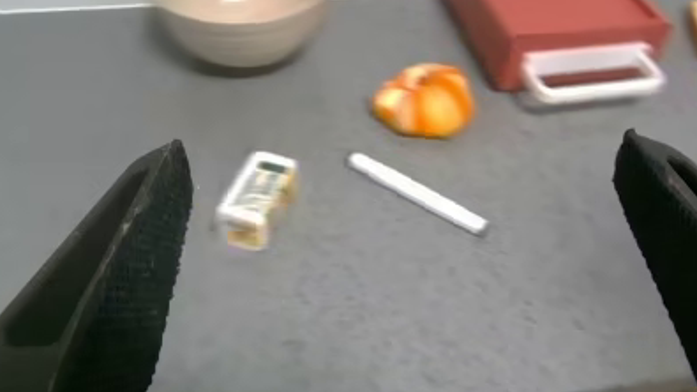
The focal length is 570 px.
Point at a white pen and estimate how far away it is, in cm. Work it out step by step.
Pixel: (382, 173)
Endpoints: (350, 157), (485, 230)
Size in the image = sqrt((485 - 350)**2 + (230 - 157)**2) = 153 px
True size ~ 14.7 cm
Depth = focal length * true size / size in the image = 570 * 14.7 / 153 = 54.8 cm
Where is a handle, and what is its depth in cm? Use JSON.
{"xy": [606, 57], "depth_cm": 63.9}
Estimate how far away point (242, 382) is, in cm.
42.1
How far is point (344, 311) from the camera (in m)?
0.46
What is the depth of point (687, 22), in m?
0.78
